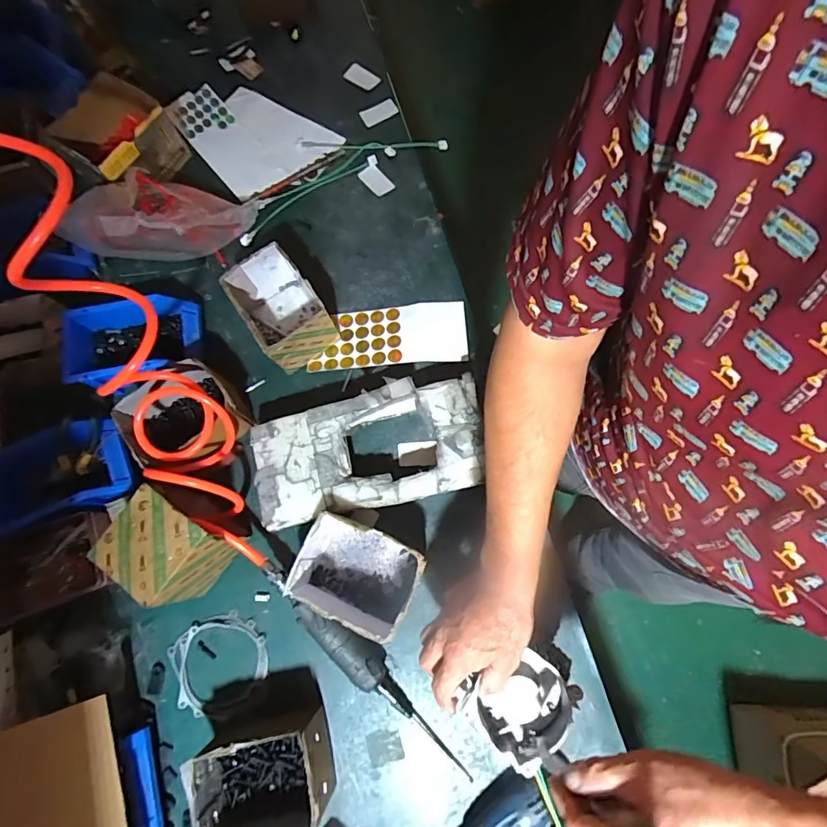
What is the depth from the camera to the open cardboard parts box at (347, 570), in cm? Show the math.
Opposite edges: (299, 550), (409, 605)
Actual size parallel to the image plane ≈ 15.6 cm
Size in the image = sqrt((409 - 299)^2 + (605 - 550)^2) = 123 px
Focal length ≈ 470 px
Depth = focal length * actual size / size in the image = 470 * 15.6 / 123 = 59.6 cm
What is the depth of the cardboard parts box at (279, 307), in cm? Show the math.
Opposite edges: (249, 256), (315, 359)
Actual size parallel to the image plane ≈ 18.0 cm
Size in the image = sqrt((315 - 249)^2 + (359 - 256)^2) = 122 px
Depth = focal length * actual size / size in the image = 470 * 18.0 / 122 = 69.3 cm
